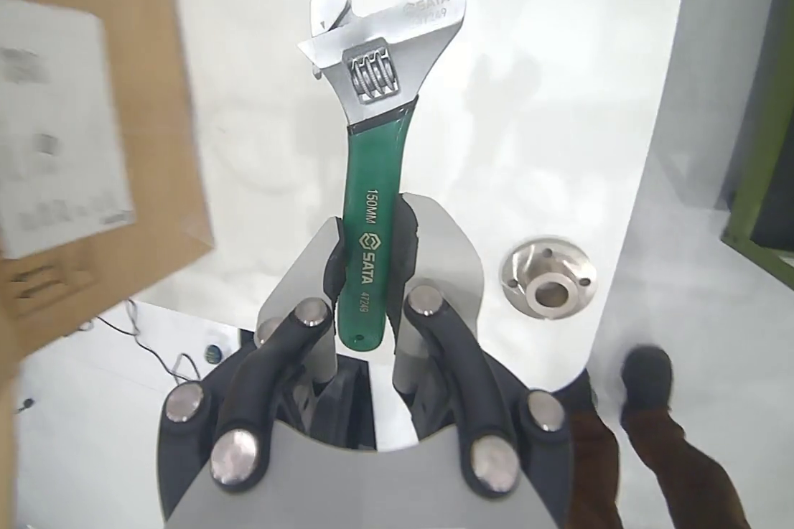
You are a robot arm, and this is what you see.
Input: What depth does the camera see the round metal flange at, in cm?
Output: 21.0 cm.
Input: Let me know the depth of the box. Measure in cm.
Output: 17.2 cm.
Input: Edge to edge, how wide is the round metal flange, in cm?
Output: 5.9 cm.
